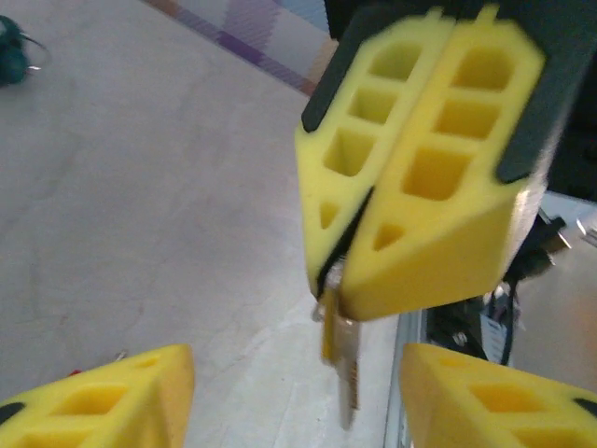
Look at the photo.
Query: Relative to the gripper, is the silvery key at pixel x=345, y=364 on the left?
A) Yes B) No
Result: B)
